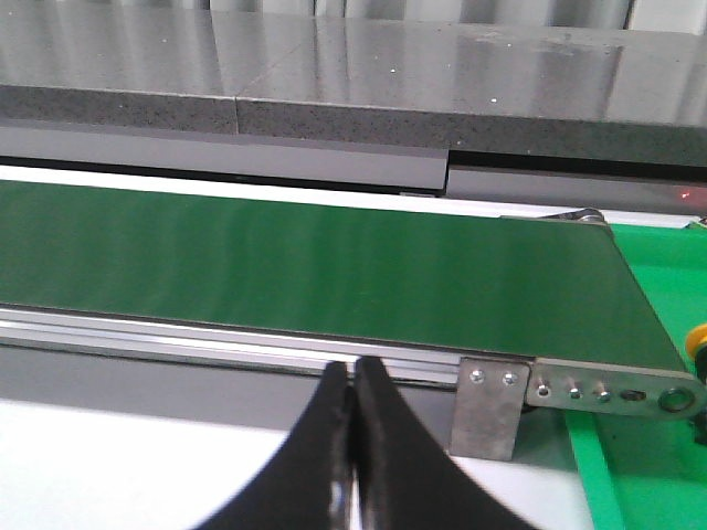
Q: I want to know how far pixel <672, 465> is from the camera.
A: I'd estimate 11.8 inches.
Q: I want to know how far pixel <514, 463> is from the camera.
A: I'd estimate 11.9 inches.
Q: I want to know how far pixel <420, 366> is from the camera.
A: I'd estimate 11.1 inches.
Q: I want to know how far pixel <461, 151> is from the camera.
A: I'd estimate 23.2 inches.
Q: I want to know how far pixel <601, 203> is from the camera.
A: I'd estimate 22.8 inches.
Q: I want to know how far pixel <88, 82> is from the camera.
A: I'd estimate 23.0 inches.
